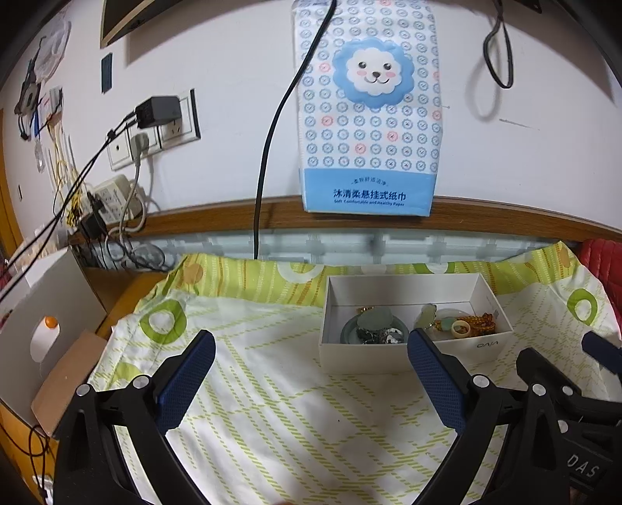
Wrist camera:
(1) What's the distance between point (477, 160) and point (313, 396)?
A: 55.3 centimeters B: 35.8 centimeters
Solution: B
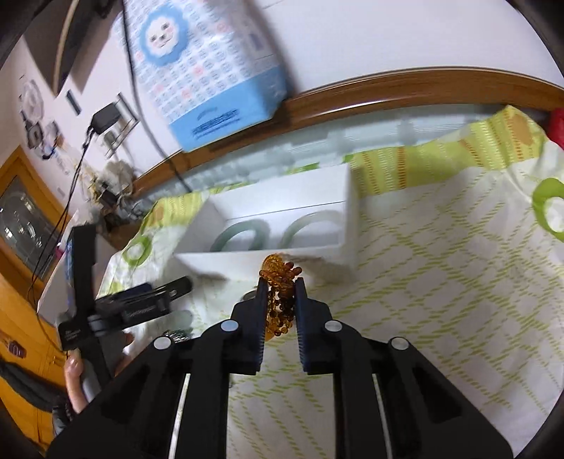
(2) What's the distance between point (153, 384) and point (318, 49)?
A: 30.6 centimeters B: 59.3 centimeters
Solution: A
